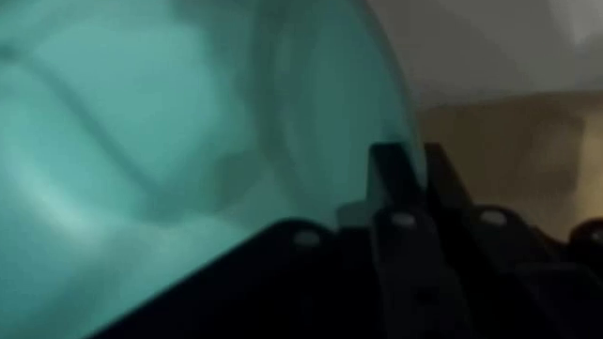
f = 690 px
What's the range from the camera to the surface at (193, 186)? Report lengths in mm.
223 mm
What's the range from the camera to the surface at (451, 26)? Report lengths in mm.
249 mm
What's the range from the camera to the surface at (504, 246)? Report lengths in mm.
121 mm
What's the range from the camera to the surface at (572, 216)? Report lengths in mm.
293 mm
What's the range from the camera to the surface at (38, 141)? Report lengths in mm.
211 mm
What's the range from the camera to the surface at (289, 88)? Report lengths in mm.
204 mm
